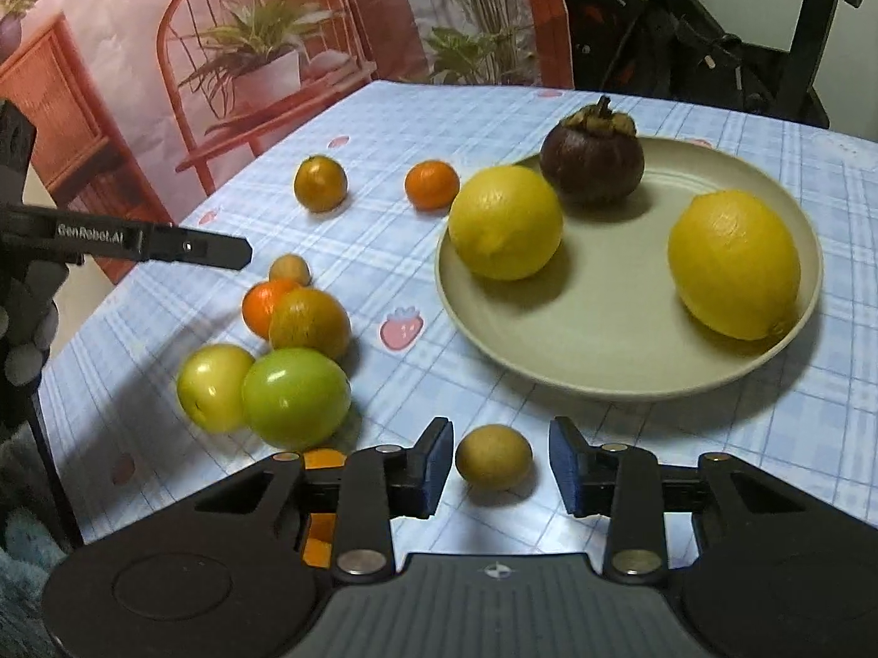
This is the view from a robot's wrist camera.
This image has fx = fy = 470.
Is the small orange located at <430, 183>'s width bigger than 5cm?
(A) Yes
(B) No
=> B
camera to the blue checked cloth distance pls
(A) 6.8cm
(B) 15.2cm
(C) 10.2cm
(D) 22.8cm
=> B
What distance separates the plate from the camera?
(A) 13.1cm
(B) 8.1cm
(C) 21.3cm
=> C
